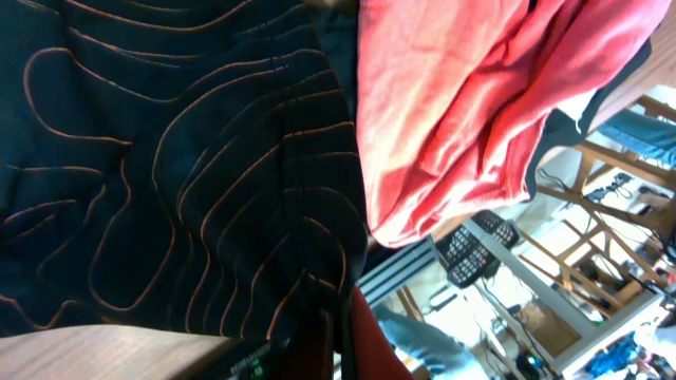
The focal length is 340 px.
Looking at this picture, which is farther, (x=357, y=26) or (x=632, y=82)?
(x=632, y=82)

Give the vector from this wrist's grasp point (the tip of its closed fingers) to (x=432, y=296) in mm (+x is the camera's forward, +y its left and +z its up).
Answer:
(2114, -630, -660)

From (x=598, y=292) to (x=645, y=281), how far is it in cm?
25.5

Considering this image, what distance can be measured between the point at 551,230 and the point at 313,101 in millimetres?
2767

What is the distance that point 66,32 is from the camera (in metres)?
0.14

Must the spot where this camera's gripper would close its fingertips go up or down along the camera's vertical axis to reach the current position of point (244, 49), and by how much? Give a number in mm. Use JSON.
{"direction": "up", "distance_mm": 105}

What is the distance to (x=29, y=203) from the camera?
164 millimetres

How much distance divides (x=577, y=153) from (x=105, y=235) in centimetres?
185.1

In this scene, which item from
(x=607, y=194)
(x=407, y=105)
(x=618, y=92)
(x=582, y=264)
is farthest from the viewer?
(x=582, y=264)

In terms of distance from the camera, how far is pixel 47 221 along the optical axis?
171 millimetres

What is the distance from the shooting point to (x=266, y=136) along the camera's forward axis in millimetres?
183

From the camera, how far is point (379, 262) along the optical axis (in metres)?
0.33

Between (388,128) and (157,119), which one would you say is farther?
(388,128)

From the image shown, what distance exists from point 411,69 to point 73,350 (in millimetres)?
310

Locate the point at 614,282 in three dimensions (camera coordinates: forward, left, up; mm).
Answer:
(2250, -1852, -623)

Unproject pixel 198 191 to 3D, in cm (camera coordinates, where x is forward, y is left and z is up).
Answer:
(18.3, 7.3, -0.2)

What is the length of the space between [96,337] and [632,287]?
2875 mm

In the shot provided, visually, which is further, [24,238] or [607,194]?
[607,194]

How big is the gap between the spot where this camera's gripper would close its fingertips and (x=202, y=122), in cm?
12.7

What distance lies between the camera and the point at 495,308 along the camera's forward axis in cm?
228.2

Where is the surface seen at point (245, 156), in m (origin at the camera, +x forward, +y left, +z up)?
(0.183, 0.048, 0.017)

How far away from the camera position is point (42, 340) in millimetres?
230

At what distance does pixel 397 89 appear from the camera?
220 mm

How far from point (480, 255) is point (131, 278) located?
180.3 centimetres

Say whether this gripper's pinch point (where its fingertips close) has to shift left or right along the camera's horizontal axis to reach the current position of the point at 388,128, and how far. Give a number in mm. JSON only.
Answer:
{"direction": "right", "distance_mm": 37}

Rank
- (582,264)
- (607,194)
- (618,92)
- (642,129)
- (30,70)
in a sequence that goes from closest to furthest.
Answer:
(30,70), (618,92), (642,129), (607,194), (582,264)

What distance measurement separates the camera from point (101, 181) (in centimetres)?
17.3
